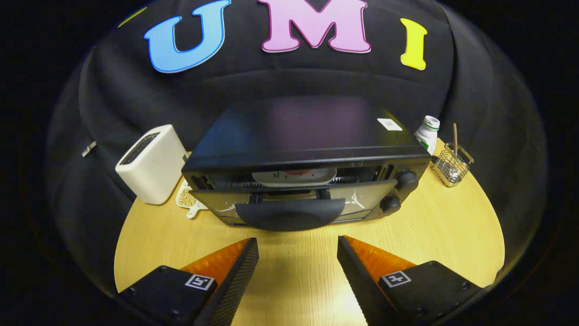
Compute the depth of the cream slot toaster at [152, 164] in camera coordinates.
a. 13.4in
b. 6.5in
a

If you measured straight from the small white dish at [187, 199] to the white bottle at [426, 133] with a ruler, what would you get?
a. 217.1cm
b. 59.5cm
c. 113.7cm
b

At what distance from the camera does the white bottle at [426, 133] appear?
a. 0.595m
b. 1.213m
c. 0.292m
c

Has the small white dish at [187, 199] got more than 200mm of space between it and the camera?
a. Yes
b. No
a

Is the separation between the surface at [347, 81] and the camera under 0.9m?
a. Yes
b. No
a

